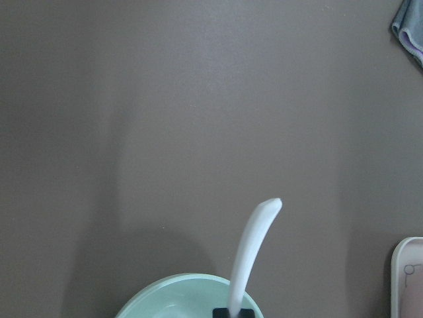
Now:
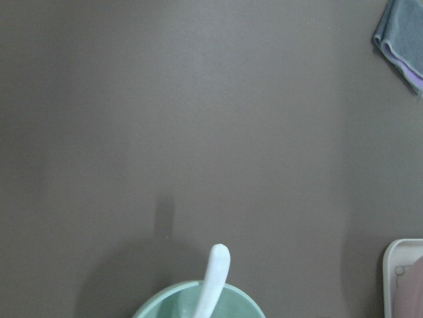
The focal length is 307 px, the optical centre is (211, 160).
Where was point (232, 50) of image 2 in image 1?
[240, 35]
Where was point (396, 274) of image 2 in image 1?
[406, 273]
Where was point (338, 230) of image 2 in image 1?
[345, 226]
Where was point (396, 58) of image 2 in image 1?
[415, 48]
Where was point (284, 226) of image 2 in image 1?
[288, 219]
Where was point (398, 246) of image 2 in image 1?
[408, 244]
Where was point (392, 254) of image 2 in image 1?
[401, 252]
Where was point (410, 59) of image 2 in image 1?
out of view
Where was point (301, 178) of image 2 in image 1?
[308, 171]
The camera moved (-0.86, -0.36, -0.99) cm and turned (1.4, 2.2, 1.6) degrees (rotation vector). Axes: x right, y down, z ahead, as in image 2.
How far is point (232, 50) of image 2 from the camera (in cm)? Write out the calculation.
Same point in image 1: (240, 35)
Lens distortion: small
With the camera's turn undone = (240, 35) rotated by (-1.4, -2.2, -1.6) degrees = (225, 43)
Shift in x = 225 − 232 = -7 px, too small to triangulate
Depth ≈ 34.3 cm
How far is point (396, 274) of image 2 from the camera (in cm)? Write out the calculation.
Same point in image 1: (406, 273)
Lens distortion: small
With the camera's turn undone = (406, 273) rotated by (-1.4, -2.2, -1.6) degrees = (395, 274)
Shift in x = 395 − 396 = -1 px, too small to triangulate
Depth ≈ 38.9 cm
